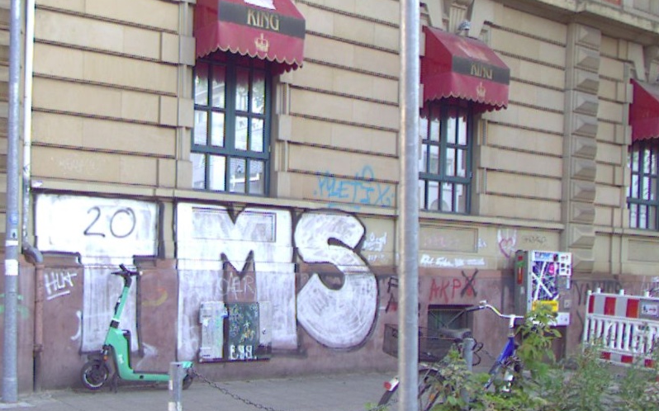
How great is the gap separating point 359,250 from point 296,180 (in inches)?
51.1

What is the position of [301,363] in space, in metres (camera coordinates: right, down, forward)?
(-0.34, 1.80, 9.61)

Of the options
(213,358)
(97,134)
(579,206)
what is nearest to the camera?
(97,134)

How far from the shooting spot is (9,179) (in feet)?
23.5

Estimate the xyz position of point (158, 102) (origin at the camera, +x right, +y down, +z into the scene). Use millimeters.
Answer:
(-1823, -1046, 8568)

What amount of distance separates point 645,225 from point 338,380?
7.47 m

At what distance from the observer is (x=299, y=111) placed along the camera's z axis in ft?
32.3

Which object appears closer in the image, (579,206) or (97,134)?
(97,134)

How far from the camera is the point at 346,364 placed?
1007 centimetres

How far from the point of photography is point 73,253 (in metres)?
7.91

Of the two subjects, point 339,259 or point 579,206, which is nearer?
point 339,259

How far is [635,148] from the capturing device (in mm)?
14706

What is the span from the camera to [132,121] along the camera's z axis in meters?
8.38

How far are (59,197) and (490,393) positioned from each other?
15.4 ft

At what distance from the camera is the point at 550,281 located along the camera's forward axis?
40.4 ft

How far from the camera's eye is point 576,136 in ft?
43.2

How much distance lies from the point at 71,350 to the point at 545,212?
7.86 meters

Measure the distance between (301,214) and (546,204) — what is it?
15.4 feet

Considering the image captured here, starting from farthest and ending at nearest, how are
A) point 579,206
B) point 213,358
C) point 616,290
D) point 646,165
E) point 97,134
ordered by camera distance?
point 646,165
point 579,206
point 616,290
point 213,358
point 97,134

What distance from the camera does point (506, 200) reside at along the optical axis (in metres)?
12.4

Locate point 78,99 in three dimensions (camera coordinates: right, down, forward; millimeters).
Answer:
(-2506, -1032, 7971)

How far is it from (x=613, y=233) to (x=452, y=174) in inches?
146

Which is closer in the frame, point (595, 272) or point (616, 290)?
point (616, 290)
